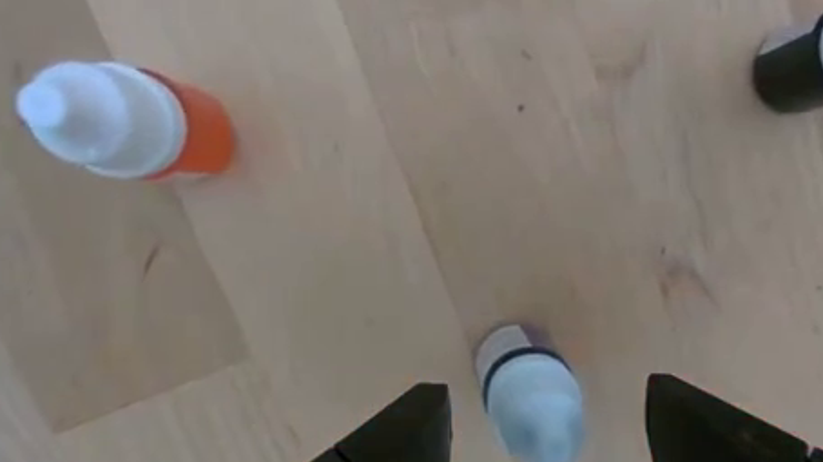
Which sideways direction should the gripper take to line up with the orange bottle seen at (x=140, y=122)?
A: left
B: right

A: left

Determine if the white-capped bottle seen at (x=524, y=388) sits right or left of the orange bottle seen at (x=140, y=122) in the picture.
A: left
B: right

B: right

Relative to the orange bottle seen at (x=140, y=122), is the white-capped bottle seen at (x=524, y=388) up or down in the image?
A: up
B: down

B: down

